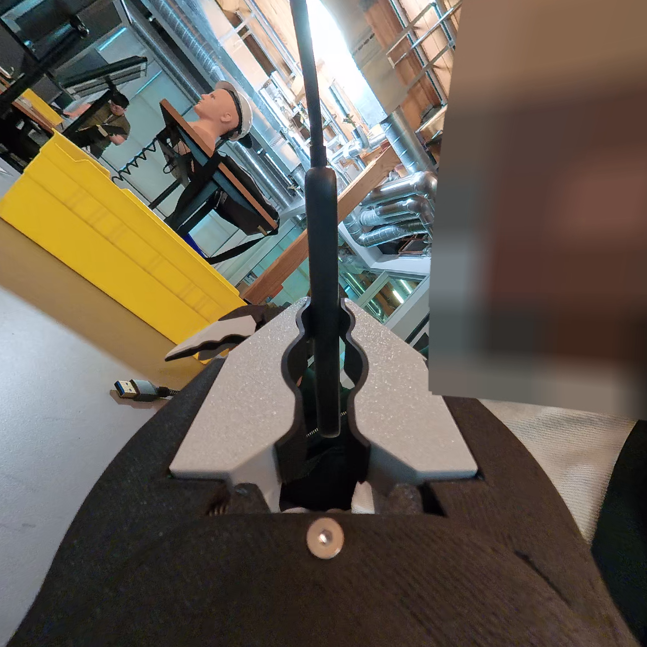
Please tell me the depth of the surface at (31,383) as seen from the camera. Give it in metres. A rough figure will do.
0.17 metres.
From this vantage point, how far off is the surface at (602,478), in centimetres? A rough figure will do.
22 centimetres.
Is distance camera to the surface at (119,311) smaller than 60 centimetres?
Yep.
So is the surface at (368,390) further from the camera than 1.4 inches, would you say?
Yep.
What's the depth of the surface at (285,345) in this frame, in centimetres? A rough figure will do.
10 centimetres.
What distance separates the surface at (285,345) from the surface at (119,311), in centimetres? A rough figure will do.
34 centimetres.
